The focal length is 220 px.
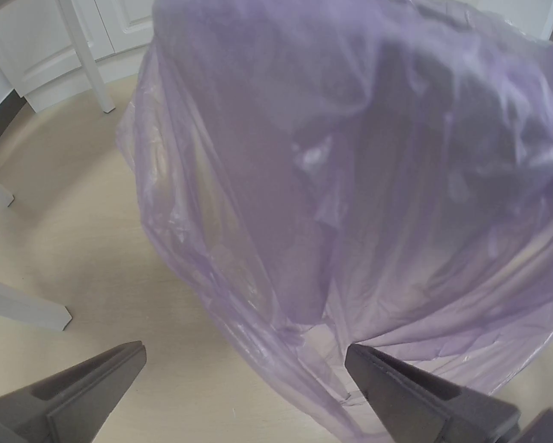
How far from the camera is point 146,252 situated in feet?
0.829

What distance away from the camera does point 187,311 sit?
22.1 centimetres

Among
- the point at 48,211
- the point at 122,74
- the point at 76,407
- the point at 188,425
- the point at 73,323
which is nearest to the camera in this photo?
the point at 76,407

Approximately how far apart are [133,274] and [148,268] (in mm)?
22

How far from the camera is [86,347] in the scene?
0.591ft

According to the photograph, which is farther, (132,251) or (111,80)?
(111,80)

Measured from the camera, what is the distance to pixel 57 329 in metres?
0.177

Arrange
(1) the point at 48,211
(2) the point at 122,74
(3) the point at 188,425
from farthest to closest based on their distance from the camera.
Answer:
(2) the point at 122,74
(1) the point at 48,211
(3) the point at 188,425

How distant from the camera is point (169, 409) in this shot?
163 mm

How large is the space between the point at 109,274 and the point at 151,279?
0.063 meters

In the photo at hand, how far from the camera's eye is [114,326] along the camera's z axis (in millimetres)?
200

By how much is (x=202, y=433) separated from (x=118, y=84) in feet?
2.703

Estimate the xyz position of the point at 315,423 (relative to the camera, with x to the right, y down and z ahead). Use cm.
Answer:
(4.7, 19.9, 17.1)

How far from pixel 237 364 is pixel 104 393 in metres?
0.175

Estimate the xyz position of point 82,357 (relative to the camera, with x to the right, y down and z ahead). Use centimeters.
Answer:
(-22.7, 16.2, 17.3)

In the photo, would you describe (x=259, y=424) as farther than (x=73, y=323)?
No

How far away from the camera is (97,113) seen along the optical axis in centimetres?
42.7

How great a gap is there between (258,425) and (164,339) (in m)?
0.134

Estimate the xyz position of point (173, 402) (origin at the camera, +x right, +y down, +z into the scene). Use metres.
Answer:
(-0.100, 0.185, 0.168)

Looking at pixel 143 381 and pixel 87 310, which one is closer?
pixel 143 381

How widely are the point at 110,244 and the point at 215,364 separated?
213 mm

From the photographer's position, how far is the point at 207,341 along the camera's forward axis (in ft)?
0.677

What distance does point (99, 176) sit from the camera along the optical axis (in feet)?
1.039
